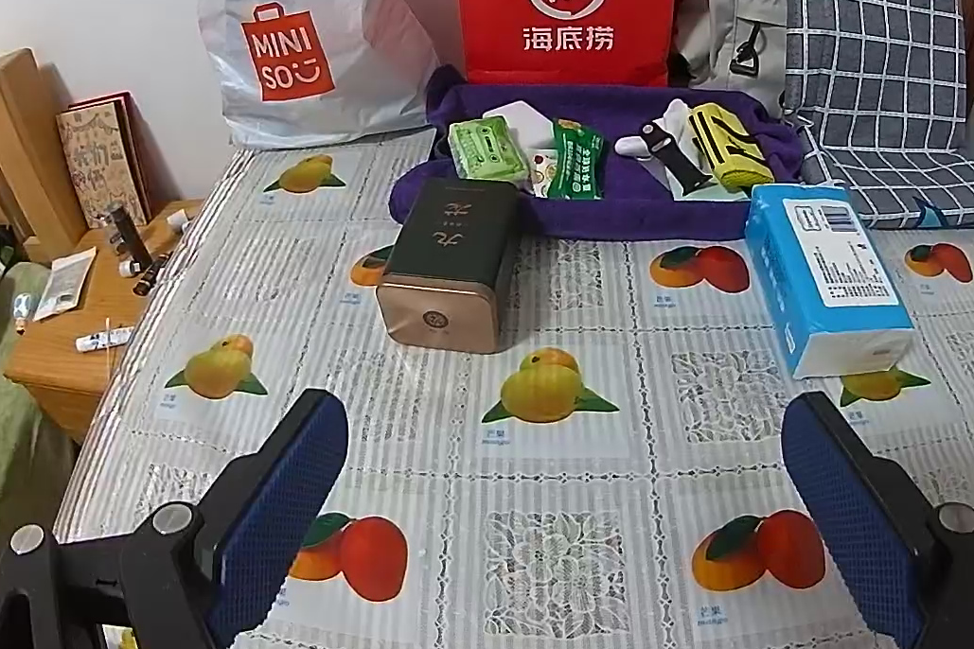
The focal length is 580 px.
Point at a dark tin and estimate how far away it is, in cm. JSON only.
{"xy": [448, 264], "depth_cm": 38.4}
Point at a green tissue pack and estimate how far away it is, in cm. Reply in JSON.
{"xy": [487, 149], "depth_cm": 51.5}
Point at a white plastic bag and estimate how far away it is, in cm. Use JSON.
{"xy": [292, 7], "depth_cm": 46.3}
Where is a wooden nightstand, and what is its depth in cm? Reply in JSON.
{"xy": [74, 328], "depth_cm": 59.3}
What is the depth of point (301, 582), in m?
0.272
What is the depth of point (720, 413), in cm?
36.7
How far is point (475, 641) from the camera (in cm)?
25.6
